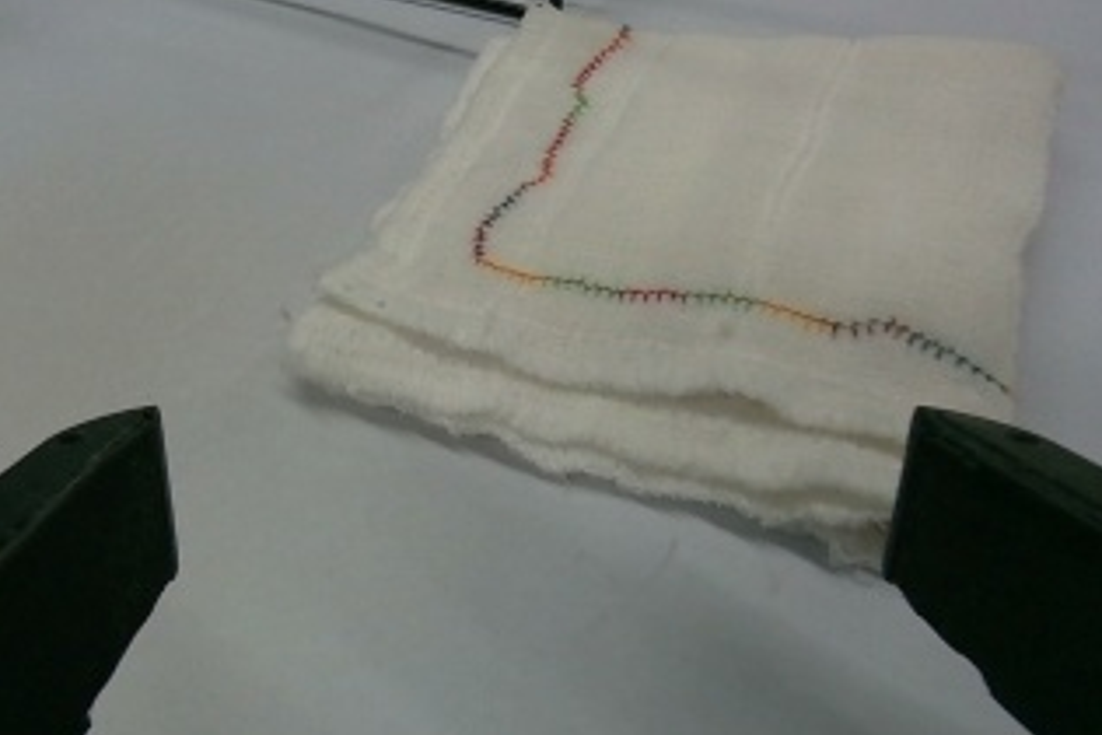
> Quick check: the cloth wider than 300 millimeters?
no
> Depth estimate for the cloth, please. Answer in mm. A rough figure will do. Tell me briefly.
The cloth is at a depth of 160 millimeters.
